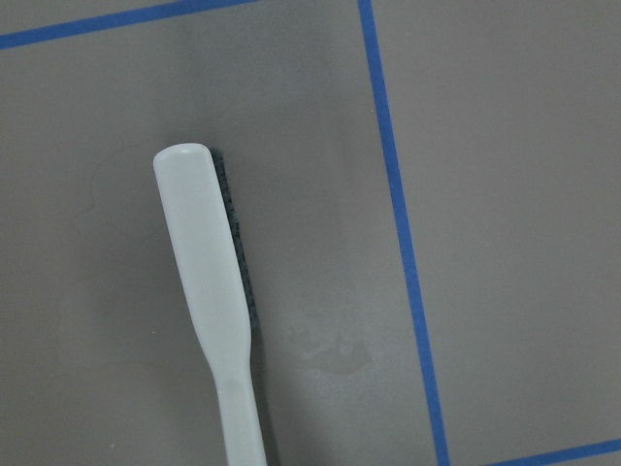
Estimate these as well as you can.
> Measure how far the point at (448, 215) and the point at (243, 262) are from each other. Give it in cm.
16.2
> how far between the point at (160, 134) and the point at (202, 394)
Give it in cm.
20.4
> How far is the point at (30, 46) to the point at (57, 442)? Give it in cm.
30.6
